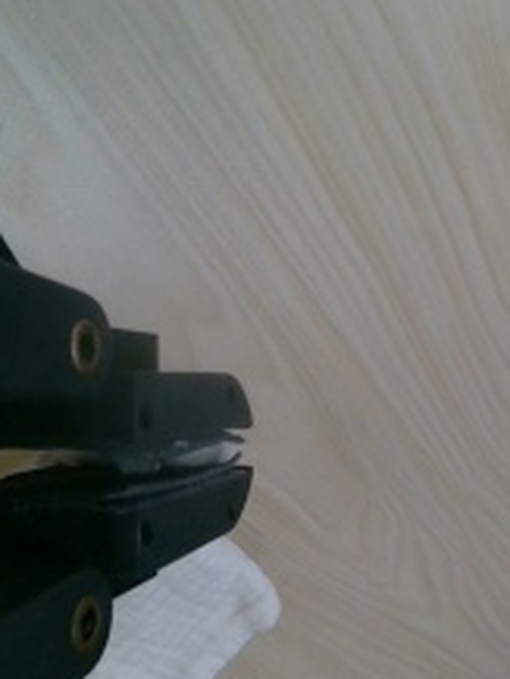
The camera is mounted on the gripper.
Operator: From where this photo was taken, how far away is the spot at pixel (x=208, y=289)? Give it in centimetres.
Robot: 22.4 centimeters.
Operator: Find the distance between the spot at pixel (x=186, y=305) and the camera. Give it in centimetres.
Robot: 22.1 centimeters.
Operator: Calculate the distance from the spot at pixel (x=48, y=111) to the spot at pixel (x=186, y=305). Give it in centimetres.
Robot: 7.1 centimeters.
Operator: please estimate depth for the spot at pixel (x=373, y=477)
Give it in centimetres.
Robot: 30.5 centimeters.
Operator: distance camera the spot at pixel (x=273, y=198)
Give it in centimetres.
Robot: 22.9 centimeters.
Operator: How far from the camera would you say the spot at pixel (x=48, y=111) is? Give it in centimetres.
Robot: 17.9 centimeters.
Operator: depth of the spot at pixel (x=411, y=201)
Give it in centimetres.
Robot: 26.9 centimeters.
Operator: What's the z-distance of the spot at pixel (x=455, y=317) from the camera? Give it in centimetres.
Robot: 30.6 centimeters.
